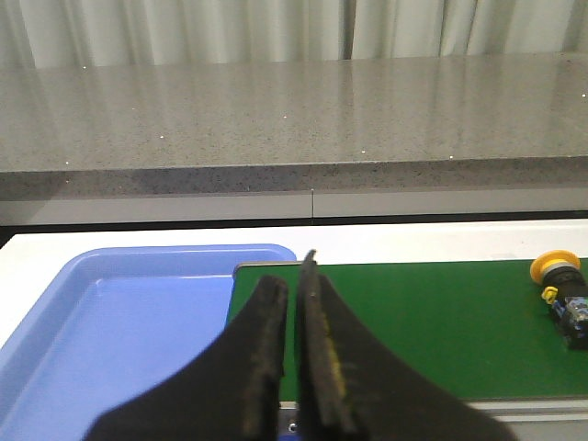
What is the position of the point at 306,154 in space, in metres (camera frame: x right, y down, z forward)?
(0.016, -0.061, 0.609)

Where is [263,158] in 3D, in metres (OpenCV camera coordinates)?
(-0.042, -0.056, 0.601)

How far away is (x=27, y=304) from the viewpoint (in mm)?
497

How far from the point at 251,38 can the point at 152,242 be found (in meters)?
0.718

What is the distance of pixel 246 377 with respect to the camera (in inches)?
2.71

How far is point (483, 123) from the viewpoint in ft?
2.289

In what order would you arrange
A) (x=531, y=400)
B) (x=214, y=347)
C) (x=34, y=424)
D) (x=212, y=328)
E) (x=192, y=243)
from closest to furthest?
(x=214, y=347) → (x=531, y=400) → (x=34, y=424) → (x=212, y=328) → (x=192, y=243)

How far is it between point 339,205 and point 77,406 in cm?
37.5

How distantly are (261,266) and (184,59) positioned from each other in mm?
885

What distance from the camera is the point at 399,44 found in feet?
3.648

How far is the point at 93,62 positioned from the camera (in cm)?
113.3

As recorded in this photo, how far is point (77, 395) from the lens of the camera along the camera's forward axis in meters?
0.391

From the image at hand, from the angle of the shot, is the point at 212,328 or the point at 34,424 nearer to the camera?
the point at 34,424

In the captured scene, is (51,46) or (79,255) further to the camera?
(51,46)

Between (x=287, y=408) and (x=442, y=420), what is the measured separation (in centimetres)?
24.9

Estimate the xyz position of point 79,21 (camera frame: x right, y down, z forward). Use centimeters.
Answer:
(-52.6, -43.6, 111.0)

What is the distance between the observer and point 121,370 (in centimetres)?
41.3

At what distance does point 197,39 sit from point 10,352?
90.9cm

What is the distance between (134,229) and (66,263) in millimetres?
133

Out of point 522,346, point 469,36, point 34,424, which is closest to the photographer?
point 522,346

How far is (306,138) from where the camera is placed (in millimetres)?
665

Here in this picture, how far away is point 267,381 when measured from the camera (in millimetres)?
71

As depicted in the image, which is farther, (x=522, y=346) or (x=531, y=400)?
(x=522, y=346)
